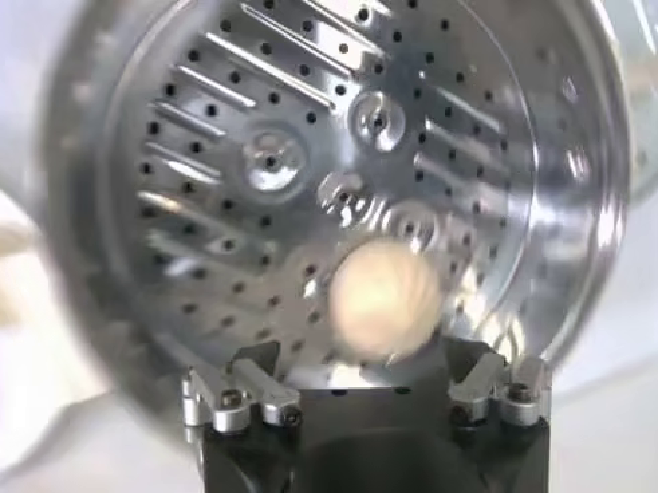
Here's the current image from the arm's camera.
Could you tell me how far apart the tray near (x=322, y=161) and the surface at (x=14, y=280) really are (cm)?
The estimated distance from the surface at (x=14, y=280) to the tray near (x=322, y=161) is 17.2 cm.
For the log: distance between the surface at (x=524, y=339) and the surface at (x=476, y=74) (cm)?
A string stretched from the surface at (x=524, y=339) to the surface at (x=476, y=74) would measure 17.7 cm.
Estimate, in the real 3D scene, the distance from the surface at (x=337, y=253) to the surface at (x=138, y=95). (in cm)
The vector from the surface at (x=337, y=253) to the surface at (x=138, y=95) has a length of 14.7 cm.
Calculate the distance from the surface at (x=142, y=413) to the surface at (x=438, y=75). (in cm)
The actual distance between the surface at (x=142, y=413) and the surface at (x=438, y=75) is close to 25.8 cm.
